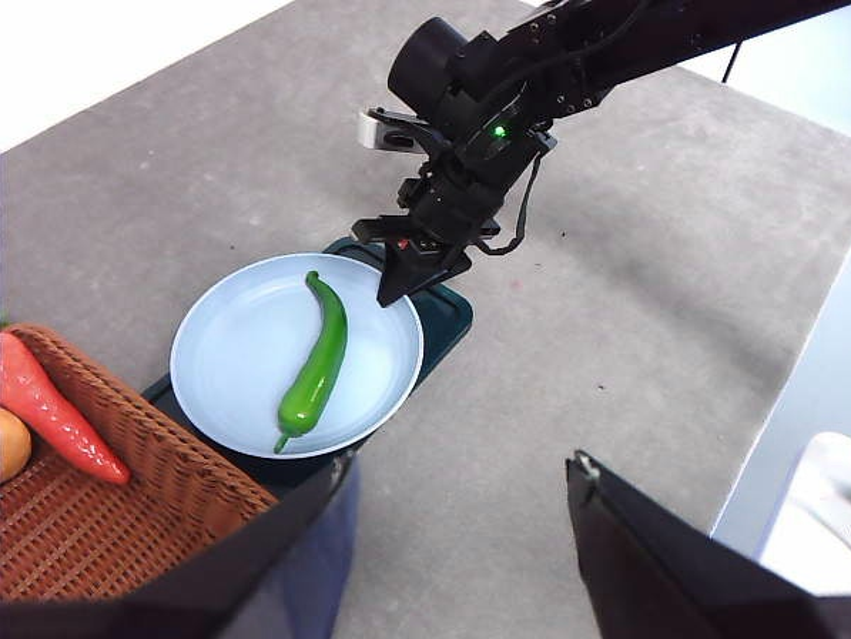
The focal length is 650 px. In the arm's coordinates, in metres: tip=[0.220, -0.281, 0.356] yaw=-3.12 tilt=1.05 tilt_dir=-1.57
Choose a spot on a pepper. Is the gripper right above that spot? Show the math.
Pepper: pixel (304, 402)
Going straight down, the gripper lands: below the picture
Error right in the picture ≈ -0.113 m
Error up in the picture ≈ 0.219 m
Picture right, in the arm's axes = (cos(yaw), sin(yaw)) = (cos(-3.12), sin(-3.12)) = (-1.000, -0.022)
Picture up, in the arm's axes = (-sin(yaw), cos(yaw)) = (0.022, -1.000)
Move = error right · picture right + error up · picture up = -0.113 · (-1.000, -0.022) + 0.219 · (0.022, -1.000) = (0.118, -0.217) m
Target = tip + move = (0.220, -0.281) + (0.118, -0.217) = (0.338, -0.498) m
Distance to move = √(0.118² + (-0.217)²) = 0.247 m
Lined up (within 0.02 m)? 0.247 ≥ 0.02, so no
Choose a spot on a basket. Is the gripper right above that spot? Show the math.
Basket: pixel (79, 535)
Going straight down, the gripper lands: below the picture
Error right in the picture ≈ -0.252 m
Error up in the picture ≈ 0.118 m
Picture right, in the arm's axes = (cos(yaw), sin(yaw)) = (cos(-3.12), sin(-3.12)) = (-1.000, -0.022)
Picture up, in the arm's axes = (-sin(yaw), cos(yaw)) = (0.022, -1.000)
Move = error right · picture right + error up · picture up = -0.252 · (-1.000, -0.022) + 0.118 · (0.022, -1.000) = (0.255, -0.112) m
Target = tip + move = (0.220, -0.281) + (0.255, -0.112) = (0.475, -0.393) m
Distance to move = √(0.255² + (-0.112)²) = 0.279 m
Lined up (within 0.02 m)? 0.279 ≥ 0.02, so no
